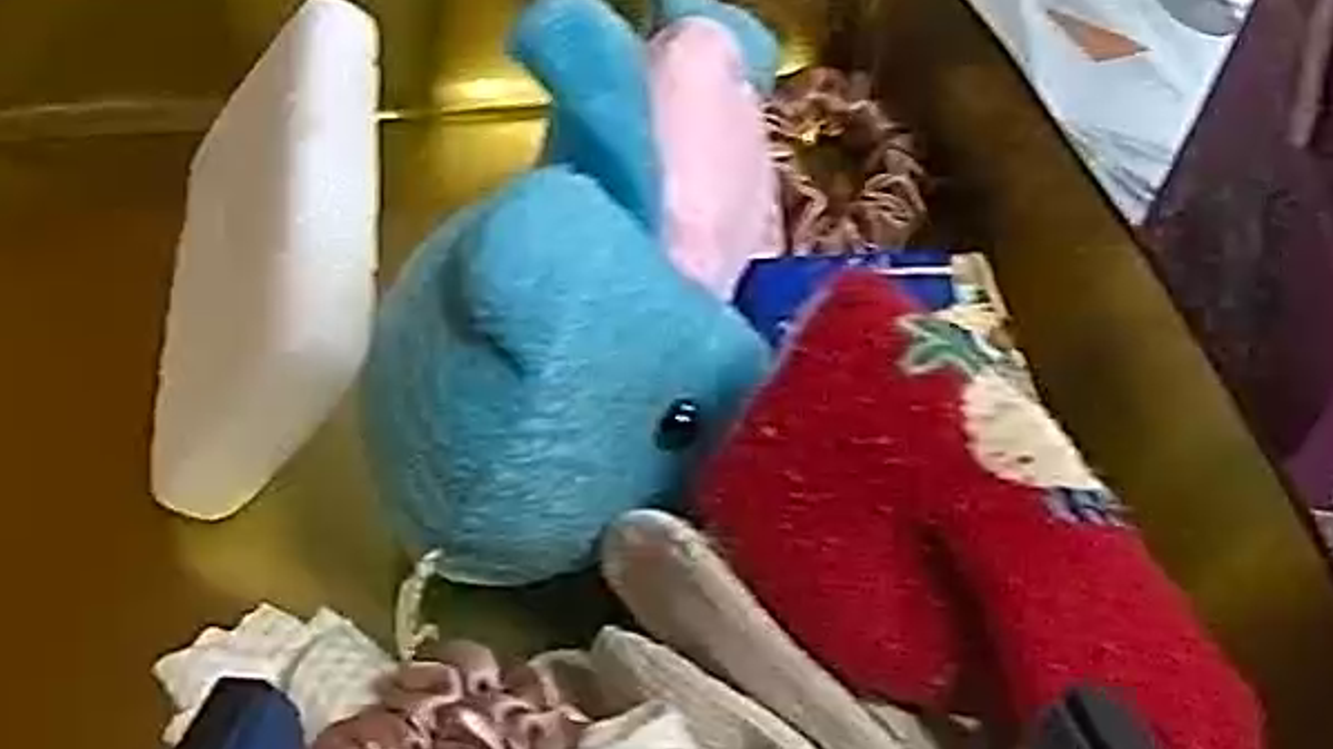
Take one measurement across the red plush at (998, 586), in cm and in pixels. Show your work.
Physical span ≈ 4.2 cm
Endpoints: (878, 694), (1106, 491)
Span in pixels = sqrt((1106 - 878)^2 + (694 - 491)^2) = 305 px
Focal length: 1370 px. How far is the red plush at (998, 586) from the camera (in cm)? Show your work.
Depth = focal length * physical span / span in pixels = 1370 * 4.2 / 305 = 18.9 cm
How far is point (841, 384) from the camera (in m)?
0.19
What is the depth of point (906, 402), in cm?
18.7
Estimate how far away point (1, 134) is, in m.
0.32
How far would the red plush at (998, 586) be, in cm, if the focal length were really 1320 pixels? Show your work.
Depth = focal length * physical span / span in pixels = 1320 * 4.2 / 305 = 18.2 cm
